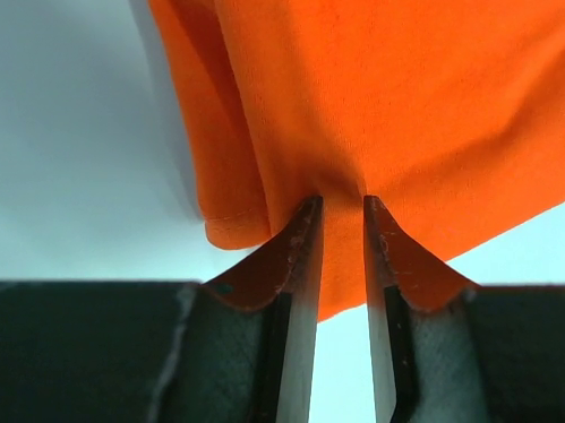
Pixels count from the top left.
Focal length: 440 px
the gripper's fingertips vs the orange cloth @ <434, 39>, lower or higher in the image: lower
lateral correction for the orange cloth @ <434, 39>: right
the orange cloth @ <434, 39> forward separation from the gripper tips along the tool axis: 0.05 meters
